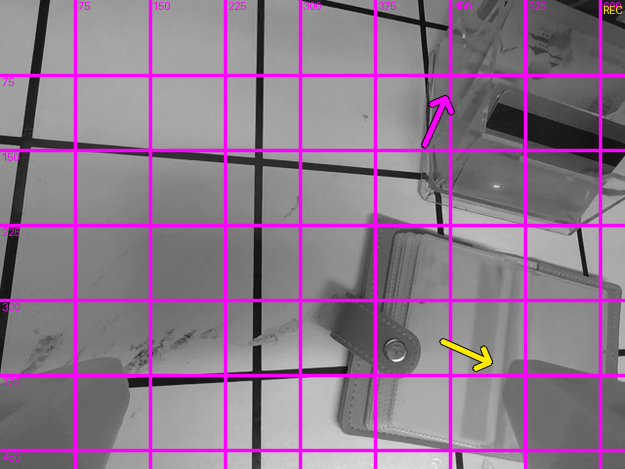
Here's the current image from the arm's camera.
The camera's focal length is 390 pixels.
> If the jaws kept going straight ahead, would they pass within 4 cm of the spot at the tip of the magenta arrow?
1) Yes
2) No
2
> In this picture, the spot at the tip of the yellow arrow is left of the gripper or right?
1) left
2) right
2
